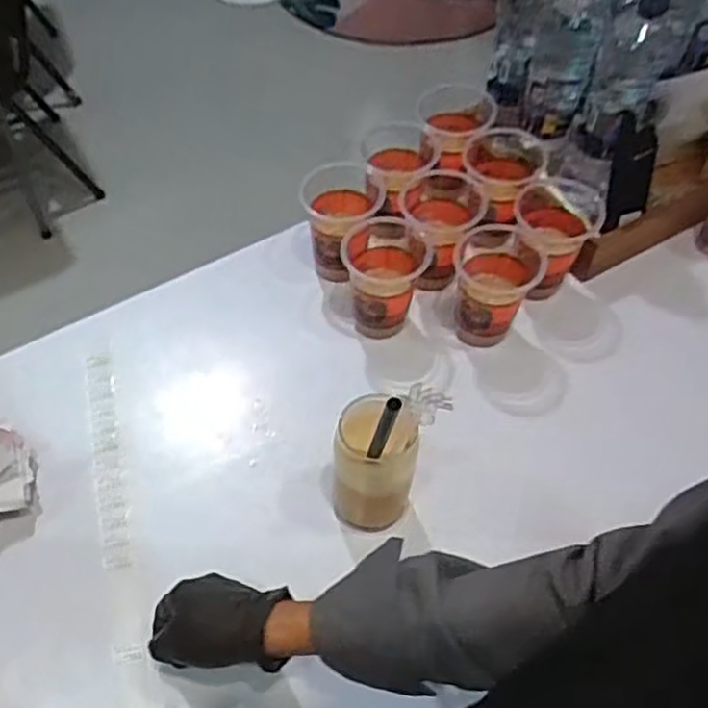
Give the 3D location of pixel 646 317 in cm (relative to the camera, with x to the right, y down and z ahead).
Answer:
(31.1, -2.5, 86.6)

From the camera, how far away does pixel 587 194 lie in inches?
34.97

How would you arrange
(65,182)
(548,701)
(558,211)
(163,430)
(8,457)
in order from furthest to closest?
1. (65,182)
2. (558,211)
3. (163,430)
4. (8,457)
5. (548,701)

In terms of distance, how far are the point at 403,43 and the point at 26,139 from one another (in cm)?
118.9

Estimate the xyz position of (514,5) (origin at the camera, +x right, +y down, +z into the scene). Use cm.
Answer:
(15.5, -33.4, 88.6)

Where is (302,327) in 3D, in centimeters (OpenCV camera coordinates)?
(-6.1, -2.0, 85.1)

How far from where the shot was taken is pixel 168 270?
2615 millimetres

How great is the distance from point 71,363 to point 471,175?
0.477 m

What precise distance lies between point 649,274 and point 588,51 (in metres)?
0.238

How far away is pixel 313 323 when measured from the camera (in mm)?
854

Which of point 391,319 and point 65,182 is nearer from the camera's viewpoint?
point 391,319

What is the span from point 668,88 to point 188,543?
696mm

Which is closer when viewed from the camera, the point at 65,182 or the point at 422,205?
the point at 422,205

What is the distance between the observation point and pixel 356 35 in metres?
2.627

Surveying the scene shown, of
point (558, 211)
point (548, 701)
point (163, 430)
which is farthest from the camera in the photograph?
point (558, 211)

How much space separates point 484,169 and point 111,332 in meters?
0.451

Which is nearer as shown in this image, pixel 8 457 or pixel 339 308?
pixel 8 457

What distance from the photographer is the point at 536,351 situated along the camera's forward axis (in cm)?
83.6

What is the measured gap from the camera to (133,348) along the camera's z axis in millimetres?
812

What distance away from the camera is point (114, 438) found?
0.756 m

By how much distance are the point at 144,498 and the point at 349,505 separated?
8.36 inches

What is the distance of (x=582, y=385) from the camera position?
82.1cm

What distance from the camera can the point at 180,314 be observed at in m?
0.854
